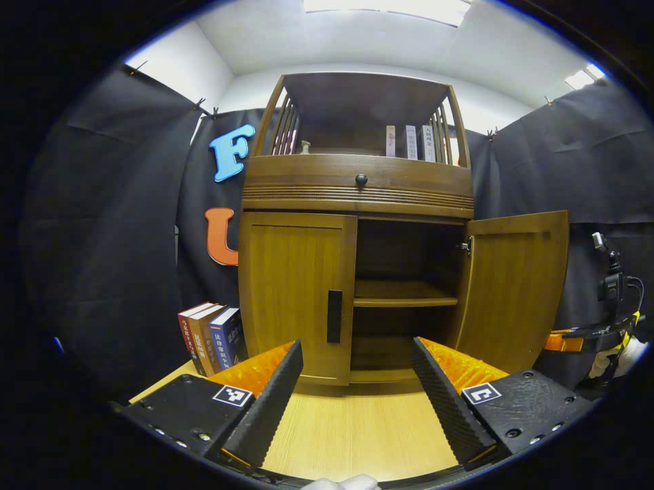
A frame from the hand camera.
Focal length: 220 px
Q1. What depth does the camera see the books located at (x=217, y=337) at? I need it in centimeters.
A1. Roughly 48.0 cm from the viewpoint.

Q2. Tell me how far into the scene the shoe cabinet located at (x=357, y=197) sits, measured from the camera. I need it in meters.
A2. 0.451 m from the camera.

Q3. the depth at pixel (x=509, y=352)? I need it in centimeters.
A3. Approximately 23.8 cm.

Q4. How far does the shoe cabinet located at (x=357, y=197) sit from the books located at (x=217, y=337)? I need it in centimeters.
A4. About 53.0 cm apart.

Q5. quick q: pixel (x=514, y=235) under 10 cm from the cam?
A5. no

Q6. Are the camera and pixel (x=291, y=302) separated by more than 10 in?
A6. yes

